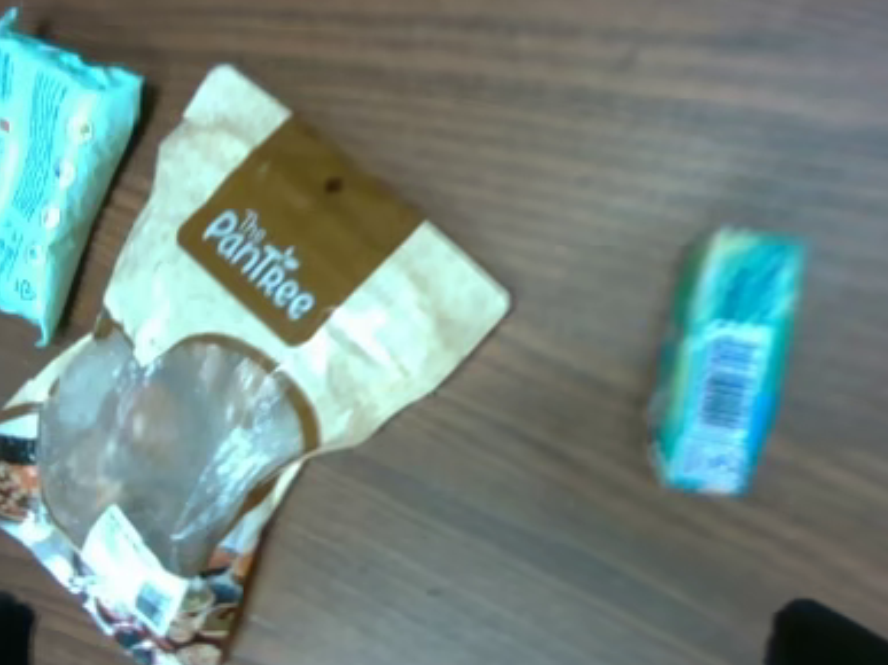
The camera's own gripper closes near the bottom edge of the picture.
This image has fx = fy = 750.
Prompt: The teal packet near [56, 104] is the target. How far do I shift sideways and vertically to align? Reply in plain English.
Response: About 0.148 metres to the left and 0.042 metres up.

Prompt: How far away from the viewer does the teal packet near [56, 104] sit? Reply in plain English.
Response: I'd say 0.296 metres.

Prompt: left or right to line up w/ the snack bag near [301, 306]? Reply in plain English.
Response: Easy: left.

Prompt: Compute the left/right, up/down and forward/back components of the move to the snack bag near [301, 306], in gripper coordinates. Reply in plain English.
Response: In the end effector's own frame, reaching the snack bag near [301, 306] takes a move of 0.043 metres to the left, 0.021 metres down and 0.176 metres forward.

